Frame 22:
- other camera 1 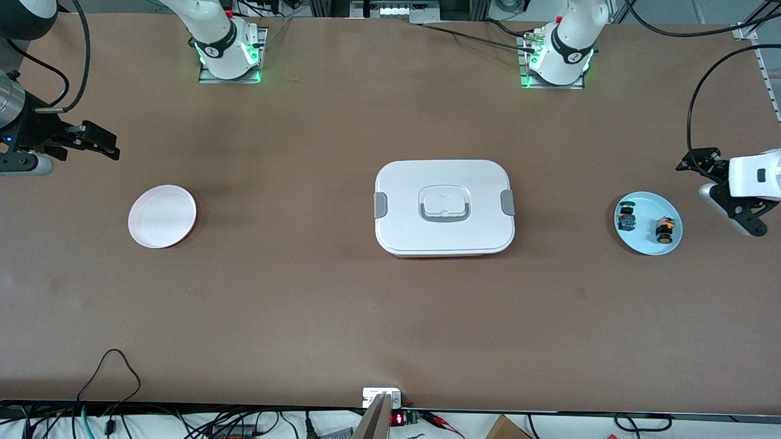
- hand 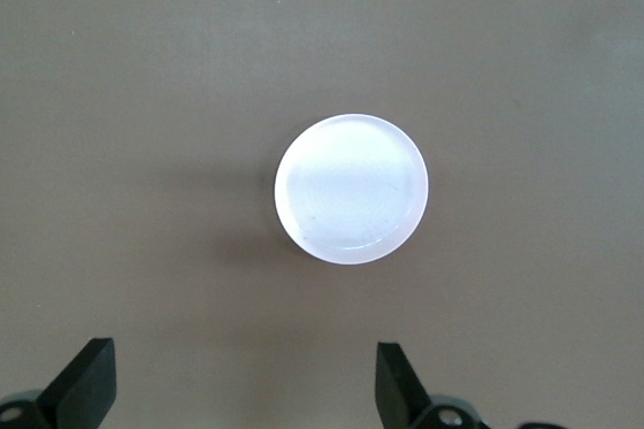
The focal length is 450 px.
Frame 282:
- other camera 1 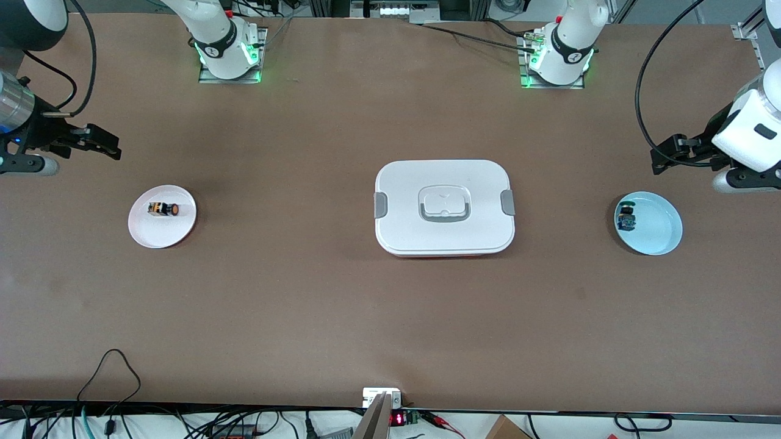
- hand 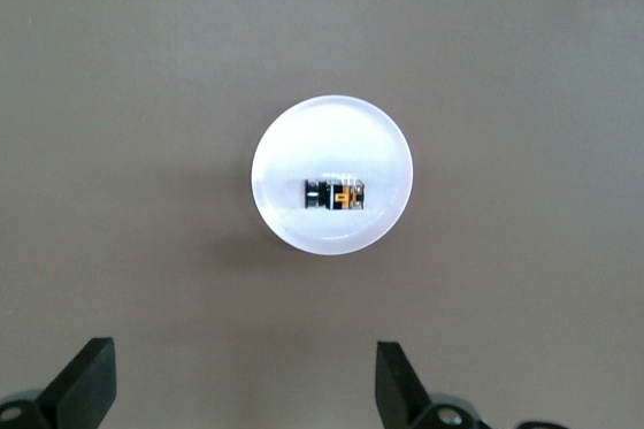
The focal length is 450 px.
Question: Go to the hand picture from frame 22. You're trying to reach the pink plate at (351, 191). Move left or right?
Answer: right

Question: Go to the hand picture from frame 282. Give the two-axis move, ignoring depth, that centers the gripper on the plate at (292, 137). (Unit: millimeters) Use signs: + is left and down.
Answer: (-30, -80)

